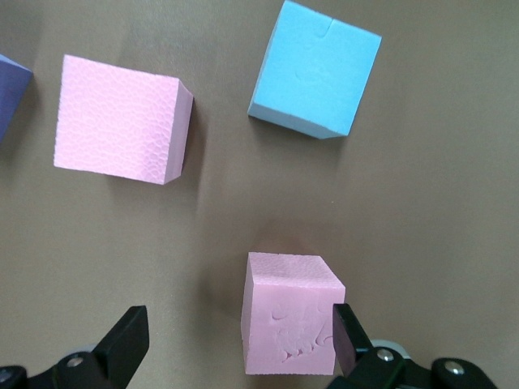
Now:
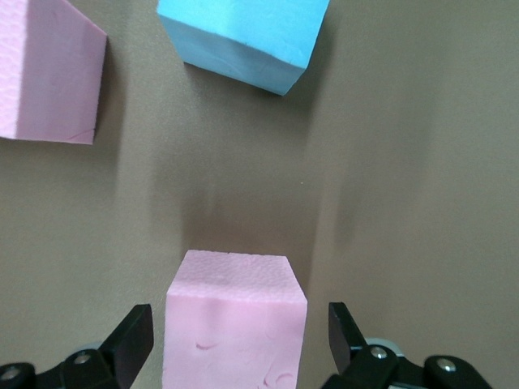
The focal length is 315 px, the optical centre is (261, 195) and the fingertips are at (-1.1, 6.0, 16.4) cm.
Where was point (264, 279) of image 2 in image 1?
[311, 273]
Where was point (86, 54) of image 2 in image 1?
[185, 115]
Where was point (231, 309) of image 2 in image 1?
[295, 293]
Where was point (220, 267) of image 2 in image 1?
[277, 264]
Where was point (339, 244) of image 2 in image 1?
[359, 247]
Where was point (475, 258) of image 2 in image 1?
[460, 257]
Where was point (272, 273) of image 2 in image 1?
[314, 268]
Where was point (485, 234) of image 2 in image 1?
[467, 239]
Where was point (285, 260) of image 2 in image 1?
[320, 259]
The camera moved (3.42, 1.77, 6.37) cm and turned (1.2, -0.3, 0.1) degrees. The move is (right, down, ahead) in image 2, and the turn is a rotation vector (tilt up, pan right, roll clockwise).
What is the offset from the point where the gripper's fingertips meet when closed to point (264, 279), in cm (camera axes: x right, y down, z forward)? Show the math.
Match in image 1: (311, 273)
Lens distortion: small
Without the rotation = (311, 273) rotated by (-1.2, 0.3, -0.1) degrees = (313, 280)
Disparity in x = 313 - 264 = 49 px
Pixels from centre = 313 - 261 = 52 px
Depth = (focal length · move right - pixels from centre · move ahead) / disparity = (315 · 3.42 - 52 · 6.37) / 49 = (1077.3 - 331.24) / 49 = 746.06 / 49 = 15.2 cm
Right of the camera = (x - centre x) · depth / focal length = (264 - 261) · 15.2 / 315 = 0.1 cm
Down from the camera = (y - centre y) · depth / focal length = (279 - 195) · 15.2 / 315 = 4.1 cm
From the fingertips = (right, down, depth) - fingertips = (0.1, 4.1, 15.2) - (-1.1, 6.0, 16.4) = (1.2, -1.9, -1.2) cm
Between the fingers? no
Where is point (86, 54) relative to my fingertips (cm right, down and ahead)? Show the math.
Match in image 1: (185, 115)
Lens distortion: small
Without the rotation = (185, 115) rotated by (-1.2, 0.3, -0.1) degrees = (187, 122)
Disparity in x = 187 - 86 = 101 px
Pixels from centre = 187 - 261 = -74 px
Depth = (focal length · move right - pixels from centre · move ahead) / disparity = (315 · 3.42 - (-74) · 6.37) / 101 = (1077.3 - (-471.38)) / 101 = 1548.68 / 101 = 15.3 cm
Right of the camera ≈ -8.6 cm
Down from the camera ≈ -7.0 cm
From the fingertips = (right, down, depth) - fingertips = (-8.6, -7.0, 15.3) - (-1.1, 6.0, 16.4) = (-7.5, -13.0, -1.1) cm
Between the fingers? no
